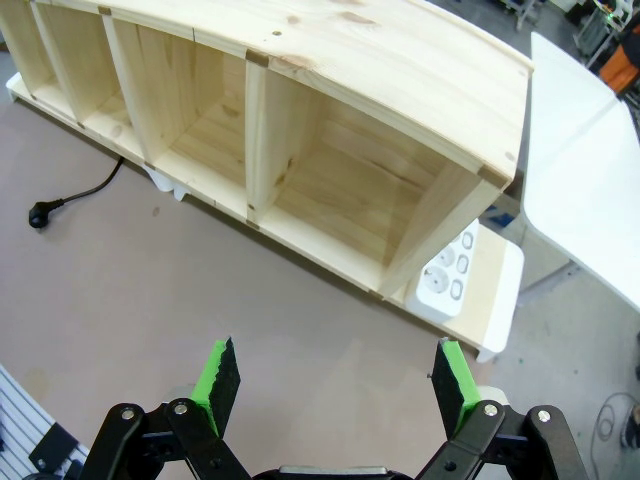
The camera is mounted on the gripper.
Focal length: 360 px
Where in the image can you see a can?
=> I don't see the can anywhere in the frame.
Work out which of point column 590, row 194 and point column 92, row 129 is closer to the camera.
=> Of point column 590, row 194 and point column 92, row 129, nearest the camera position is point column 92, row 129.
In this picture, how far from the camera is point column 184, row 371?
=> The estimated depth of point column 184, row 371 from the camera is 0.446 metres.
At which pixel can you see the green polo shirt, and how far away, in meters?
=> I don't see the green polo shirt anywhere in the frame.
Give the pixel coordinates of the plug.
=> column 41, row 213
Which object, the shelf located at column 400, row 85 or point column 34, row 225, has more distance to the camera?
=> Of the shelf located at column 400, row 85 and point column 34, row 225, the more distant from the viewpoint is point column 34, row 225.
